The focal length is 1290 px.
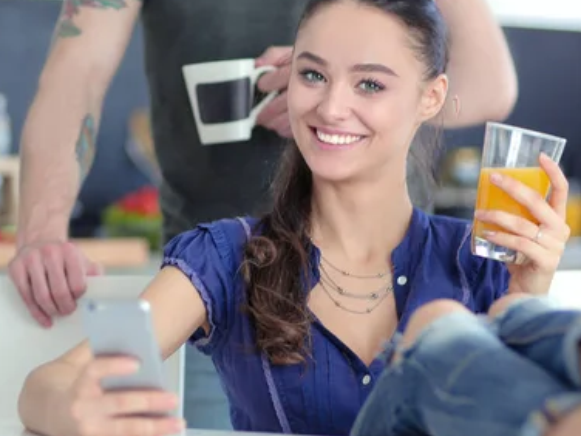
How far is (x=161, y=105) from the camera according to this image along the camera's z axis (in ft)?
6.38

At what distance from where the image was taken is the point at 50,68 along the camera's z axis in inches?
73.3

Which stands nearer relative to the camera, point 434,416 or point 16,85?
point 434,416

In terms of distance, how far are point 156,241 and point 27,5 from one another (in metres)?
1.27

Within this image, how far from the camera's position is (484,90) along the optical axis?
1869 mm

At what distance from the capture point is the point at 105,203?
16.1 feet

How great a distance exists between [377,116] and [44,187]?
1.82ft

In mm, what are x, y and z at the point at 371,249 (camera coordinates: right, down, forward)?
(97, 38, 1554)

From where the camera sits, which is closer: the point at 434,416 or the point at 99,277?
the point at 434,416

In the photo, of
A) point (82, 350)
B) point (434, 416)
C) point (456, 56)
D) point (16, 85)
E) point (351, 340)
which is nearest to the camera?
point (434, 416)

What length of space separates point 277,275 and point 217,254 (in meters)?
0.08

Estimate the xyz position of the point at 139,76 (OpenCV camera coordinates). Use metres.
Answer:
(-0.58, -0.55, 4.97)

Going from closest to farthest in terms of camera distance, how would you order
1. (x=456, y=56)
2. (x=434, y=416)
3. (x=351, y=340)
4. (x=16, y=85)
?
1. (x=434, y=416)
2. (x=351, y=340)
3. (x=456, y=56)
4. (x=16, y=85)

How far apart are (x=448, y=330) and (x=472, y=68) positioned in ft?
3.28

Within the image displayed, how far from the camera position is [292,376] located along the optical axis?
57.6 inches

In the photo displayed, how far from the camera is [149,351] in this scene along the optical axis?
100 centimetres

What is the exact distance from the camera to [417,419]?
983mm

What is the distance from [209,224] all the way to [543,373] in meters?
0.76

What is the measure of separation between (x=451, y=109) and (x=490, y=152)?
1.08 ft

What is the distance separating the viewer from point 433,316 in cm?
95

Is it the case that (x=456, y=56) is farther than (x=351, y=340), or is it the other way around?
(x=456, y=56)

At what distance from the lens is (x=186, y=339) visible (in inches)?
58.7

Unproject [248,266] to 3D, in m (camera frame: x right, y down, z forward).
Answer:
(-0.05, 0.06, 1.51)
